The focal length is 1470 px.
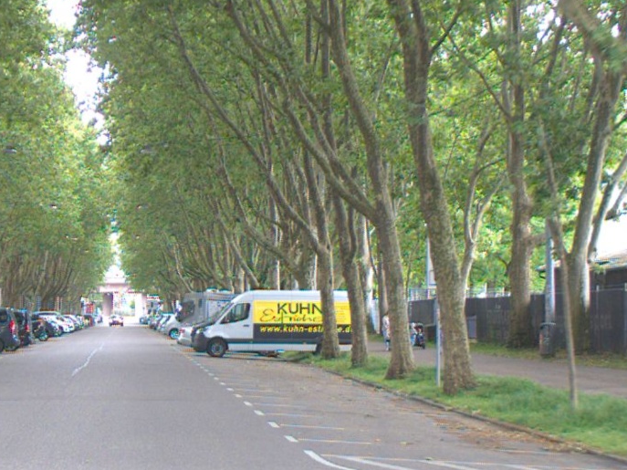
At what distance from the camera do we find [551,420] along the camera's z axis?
81.4 feet

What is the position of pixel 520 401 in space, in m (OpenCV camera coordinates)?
(3.98, 3.08, 28.92)

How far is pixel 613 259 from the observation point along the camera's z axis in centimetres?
6097

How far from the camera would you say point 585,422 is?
79.7 ft

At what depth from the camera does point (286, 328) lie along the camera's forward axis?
2299 inches

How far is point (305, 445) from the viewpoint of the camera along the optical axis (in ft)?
62.8

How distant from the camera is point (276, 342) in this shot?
58335 millimetres

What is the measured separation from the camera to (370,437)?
70.2 feet

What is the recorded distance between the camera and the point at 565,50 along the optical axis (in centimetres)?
6024

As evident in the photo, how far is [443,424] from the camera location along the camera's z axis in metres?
25.4

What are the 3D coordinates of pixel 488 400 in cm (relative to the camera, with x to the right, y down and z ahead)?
(362, 329, 3103)

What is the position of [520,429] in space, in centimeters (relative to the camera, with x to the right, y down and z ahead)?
(341, 308, 2476)
